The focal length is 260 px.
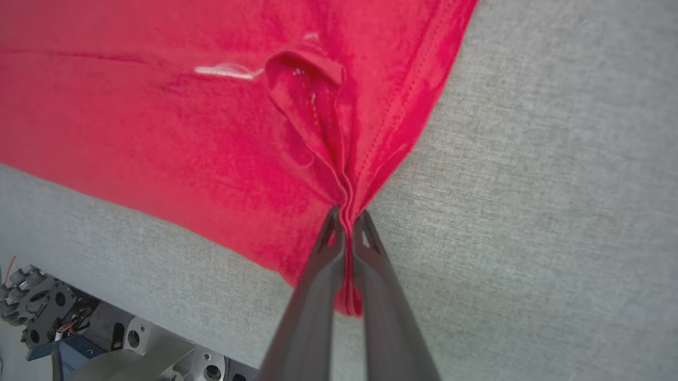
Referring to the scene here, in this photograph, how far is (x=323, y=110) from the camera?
10.5 cm

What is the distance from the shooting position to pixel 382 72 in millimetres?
101

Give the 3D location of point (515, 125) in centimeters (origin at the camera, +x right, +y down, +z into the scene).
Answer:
(7.0, -2.5, 10.0)

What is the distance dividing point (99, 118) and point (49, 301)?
0.498m

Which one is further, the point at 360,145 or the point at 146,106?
the point at 146,106

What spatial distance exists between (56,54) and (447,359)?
249mm

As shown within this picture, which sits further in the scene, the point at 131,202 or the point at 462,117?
the point at 131,202

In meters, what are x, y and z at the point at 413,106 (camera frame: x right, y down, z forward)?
(0.030, -0.032, 0.100)

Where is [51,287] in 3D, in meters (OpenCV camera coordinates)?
(-0.458, 0.158, 0.394)

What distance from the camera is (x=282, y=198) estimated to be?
0.117m

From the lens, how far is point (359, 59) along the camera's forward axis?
0.101 m

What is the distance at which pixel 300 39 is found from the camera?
0.105 m

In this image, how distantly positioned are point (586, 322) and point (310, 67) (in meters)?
0.155

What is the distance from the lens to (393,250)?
115 millimetres

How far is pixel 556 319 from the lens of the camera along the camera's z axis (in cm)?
10.5

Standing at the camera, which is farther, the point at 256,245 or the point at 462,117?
the point at 256,245

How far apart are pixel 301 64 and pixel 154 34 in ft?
0.242

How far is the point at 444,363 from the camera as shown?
4.62 inches

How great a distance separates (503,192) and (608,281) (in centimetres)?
5.6

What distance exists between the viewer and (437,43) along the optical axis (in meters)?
0.097

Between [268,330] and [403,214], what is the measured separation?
0.094m
